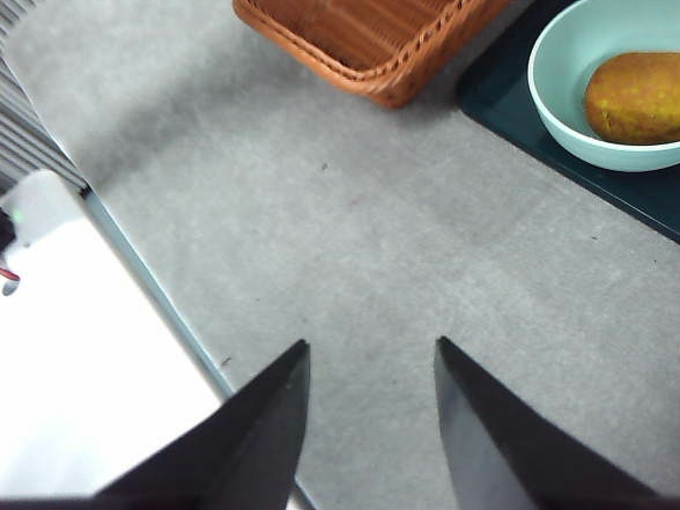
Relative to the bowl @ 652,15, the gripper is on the left.
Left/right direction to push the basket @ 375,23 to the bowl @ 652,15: right.
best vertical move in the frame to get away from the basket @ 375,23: down
